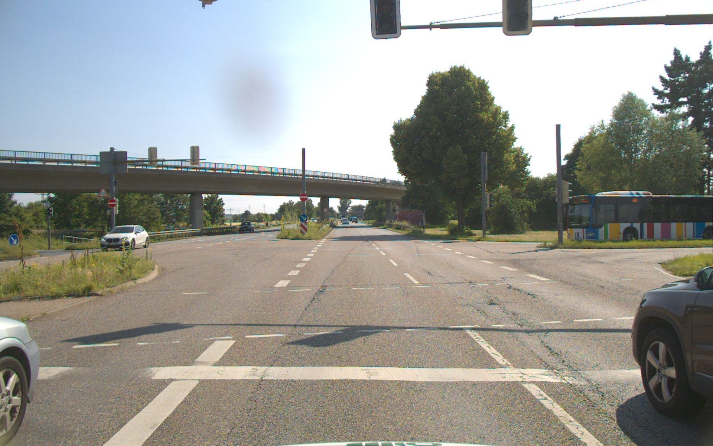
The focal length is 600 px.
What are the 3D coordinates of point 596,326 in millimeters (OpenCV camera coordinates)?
(3389, 1483, 8690)

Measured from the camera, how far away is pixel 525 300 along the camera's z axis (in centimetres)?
1136

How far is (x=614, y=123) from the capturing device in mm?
47814

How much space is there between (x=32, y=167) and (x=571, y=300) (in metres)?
53.3

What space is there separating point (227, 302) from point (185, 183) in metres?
62.3

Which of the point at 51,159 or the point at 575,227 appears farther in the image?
the point at 51,159

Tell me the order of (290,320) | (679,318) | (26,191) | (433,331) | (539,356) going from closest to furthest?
(679,318), (539,356), (433,331), (290,320), (26,191)

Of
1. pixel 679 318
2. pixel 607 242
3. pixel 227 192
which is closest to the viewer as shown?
pixel 679 318

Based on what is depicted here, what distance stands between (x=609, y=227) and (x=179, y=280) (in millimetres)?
27832

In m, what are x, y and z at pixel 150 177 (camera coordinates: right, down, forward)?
(-22.94, -4.32, 64.88)

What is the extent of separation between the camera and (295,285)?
13.7 meters

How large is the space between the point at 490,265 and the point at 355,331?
494 inches

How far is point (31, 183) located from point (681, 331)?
202ft

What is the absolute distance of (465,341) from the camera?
758 centimetres

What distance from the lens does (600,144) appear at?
48.1m

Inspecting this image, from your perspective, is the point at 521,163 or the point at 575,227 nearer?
the point at 575,227

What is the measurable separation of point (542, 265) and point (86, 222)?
72.5 metres

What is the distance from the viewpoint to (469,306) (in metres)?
10.7

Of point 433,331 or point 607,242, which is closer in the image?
point 433,331

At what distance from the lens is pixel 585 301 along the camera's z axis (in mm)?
11334

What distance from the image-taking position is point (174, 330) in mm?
8254

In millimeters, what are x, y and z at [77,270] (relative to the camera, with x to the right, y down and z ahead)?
(-6423, 1102, 13512)

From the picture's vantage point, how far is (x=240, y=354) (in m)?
6.85
